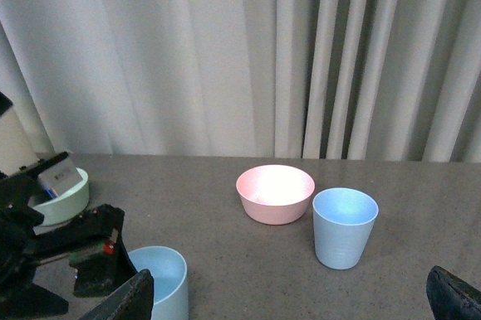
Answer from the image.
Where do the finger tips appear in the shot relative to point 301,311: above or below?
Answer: Above.
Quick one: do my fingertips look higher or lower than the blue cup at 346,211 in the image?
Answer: Lower.
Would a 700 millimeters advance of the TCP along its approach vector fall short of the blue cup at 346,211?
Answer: No.
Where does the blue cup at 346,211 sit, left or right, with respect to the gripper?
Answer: Right.
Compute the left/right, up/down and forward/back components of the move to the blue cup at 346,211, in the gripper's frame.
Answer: Right: 102 millimeters, then down: 159 millimeters, then forward: 296 millimeters.
